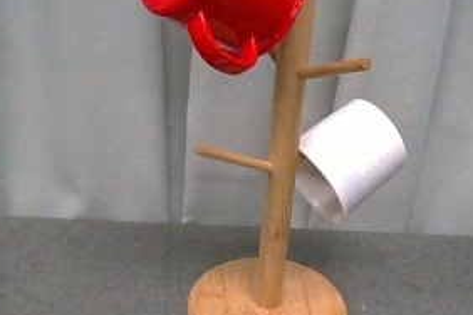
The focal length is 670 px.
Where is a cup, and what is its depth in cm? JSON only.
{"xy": [354, 149], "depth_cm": 47.0}
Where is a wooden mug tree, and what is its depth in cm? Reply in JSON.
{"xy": [262, 309], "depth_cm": 54.1}
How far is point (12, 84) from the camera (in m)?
0.589
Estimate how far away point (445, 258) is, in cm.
64.4
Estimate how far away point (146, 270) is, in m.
0.594
